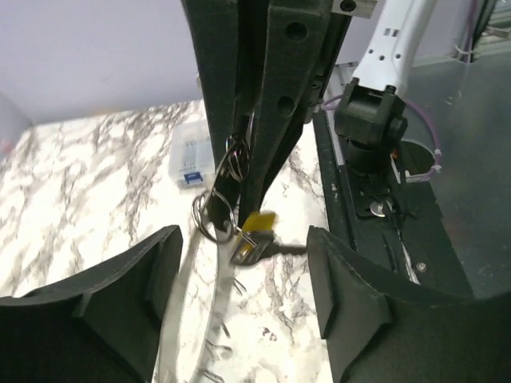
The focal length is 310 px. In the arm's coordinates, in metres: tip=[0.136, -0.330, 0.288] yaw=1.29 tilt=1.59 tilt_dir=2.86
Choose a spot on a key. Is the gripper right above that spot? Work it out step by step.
Key: pixel (259, 223)
Where the gripper would land: (301, 366)
Error right in the image: about 0.004 m
Error up in the image: about 0.021 m
Image right, in the arm's axes = (cos(yaw), sin(yaw)) = (cos(1.29), sin(1.29)) = (0.277, 0.961)
Image up, in the arm's axes = (-sin(yaw), cos(yaw)) = (-0.961, 0.277)
Move = error right * image right + error up * image up = 0.004 * (0.277, 0.961) + 0.021 * (-0.961, 0.277) = (-0.019, 0.010) m
Target = tip + move = (0.136, -0.330) + (-0.019, 0.010) = (0.117, -0.320) m
Length of the move = sqrt((-0.019)^2 + 0.010^2) = 0.021 m
Lined up (within 0.02 m)? 0.021 >= 0.02, so no
